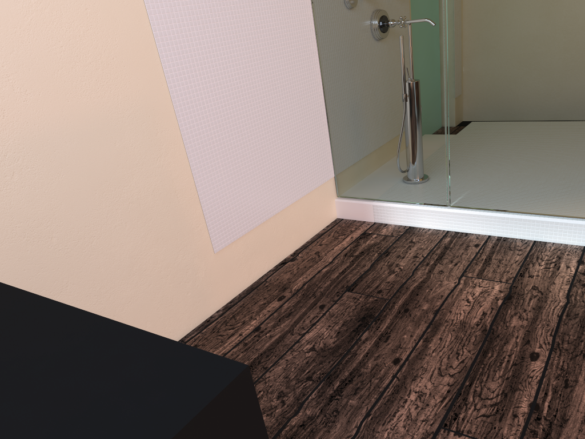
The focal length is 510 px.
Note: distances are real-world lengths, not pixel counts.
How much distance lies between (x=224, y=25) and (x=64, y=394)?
70.8 inches

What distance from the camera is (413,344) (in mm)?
1881

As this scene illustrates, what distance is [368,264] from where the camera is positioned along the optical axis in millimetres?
2485

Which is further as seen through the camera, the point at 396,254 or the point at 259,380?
the point at 396,254

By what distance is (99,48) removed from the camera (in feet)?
5.37

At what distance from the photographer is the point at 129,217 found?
1.81 metres

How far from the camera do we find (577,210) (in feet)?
7.58

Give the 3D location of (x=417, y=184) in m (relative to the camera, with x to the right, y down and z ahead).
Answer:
(0.66, -0.30, 2.70)

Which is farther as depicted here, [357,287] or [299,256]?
[299,256]

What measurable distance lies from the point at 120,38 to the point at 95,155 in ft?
1.32

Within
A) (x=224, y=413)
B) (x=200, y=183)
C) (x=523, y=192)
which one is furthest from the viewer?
(x=523, y=192)

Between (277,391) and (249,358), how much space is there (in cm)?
23

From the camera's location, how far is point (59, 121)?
155 cm

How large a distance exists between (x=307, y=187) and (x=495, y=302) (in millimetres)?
1149

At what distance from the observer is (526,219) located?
7.99ft

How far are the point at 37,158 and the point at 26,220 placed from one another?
0.19 m

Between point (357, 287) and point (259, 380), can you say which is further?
point (357, 287)

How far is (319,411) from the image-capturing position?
1651 millimetres

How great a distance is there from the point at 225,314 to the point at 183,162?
700 mm

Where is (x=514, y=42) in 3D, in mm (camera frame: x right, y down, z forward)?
(938, -836, 2140)

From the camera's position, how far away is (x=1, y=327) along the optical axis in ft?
2.68

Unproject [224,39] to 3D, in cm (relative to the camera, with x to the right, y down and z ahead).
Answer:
(-28, -83, 209)

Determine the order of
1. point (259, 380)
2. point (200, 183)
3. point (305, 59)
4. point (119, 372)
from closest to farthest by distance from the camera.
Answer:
point (119, 372)
point (259, 380)
point (200, 183)
point (305, 59)
